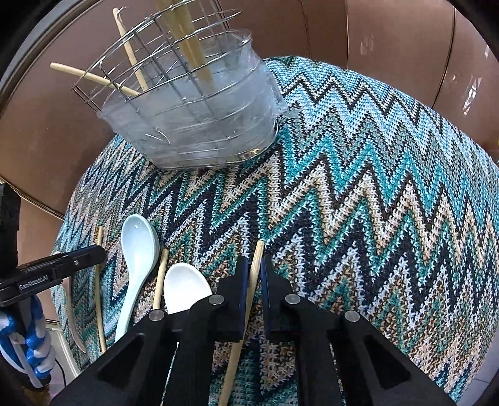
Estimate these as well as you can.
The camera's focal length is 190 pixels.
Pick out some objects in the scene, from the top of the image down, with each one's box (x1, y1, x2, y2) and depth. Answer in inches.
clear plastic bag: [98, 30, 287, 169]; 4.4 in
white spoon: [115, 214, 159, 342]; 5.5 in
white spoon: [163, 263, 212, 314]; 4.6 in

